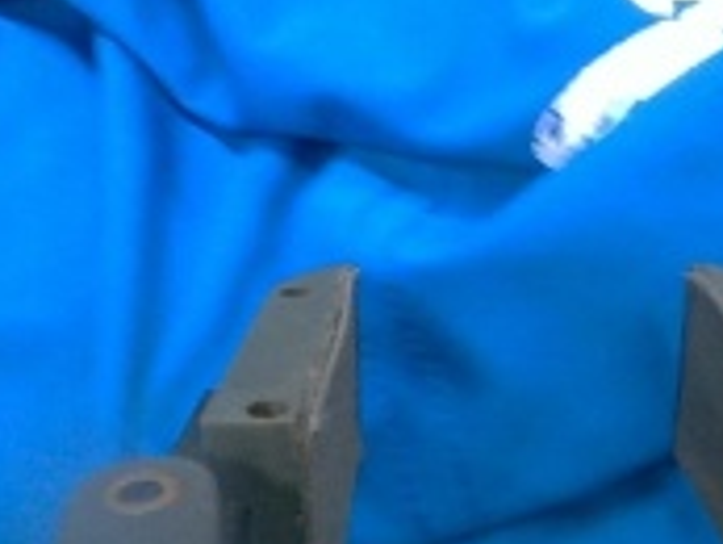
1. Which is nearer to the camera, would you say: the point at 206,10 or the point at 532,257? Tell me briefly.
The closer one is the point at 532,257.
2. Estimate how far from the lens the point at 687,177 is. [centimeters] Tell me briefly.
The camera is 11.9 cm from the point at 687,177.
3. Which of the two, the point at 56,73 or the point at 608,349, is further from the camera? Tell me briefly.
The point at 56,73.
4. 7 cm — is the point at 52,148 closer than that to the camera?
no
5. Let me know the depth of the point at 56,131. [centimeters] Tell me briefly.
The camera is 16.6 cm from the point at 56,131.
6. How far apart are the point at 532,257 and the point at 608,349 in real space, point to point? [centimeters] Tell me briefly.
My estimate is 1.5 cm.
